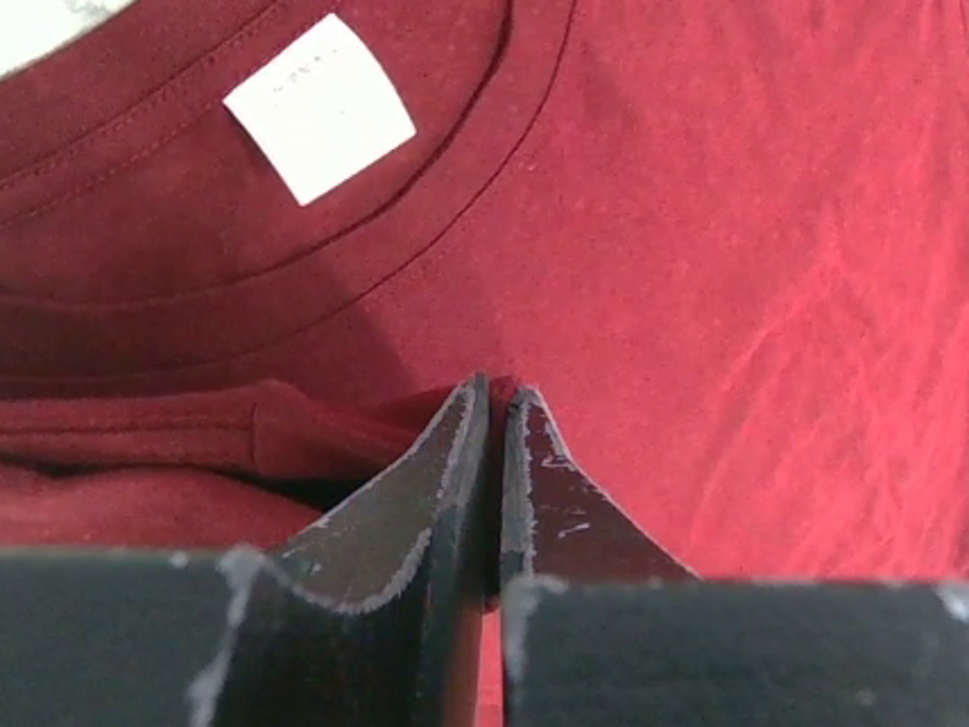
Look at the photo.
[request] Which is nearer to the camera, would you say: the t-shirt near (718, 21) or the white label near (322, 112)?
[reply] the white label
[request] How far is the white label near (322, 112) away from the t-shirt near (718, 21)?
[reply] about 126 mm
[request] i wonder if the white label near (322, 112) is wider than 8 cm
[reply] no
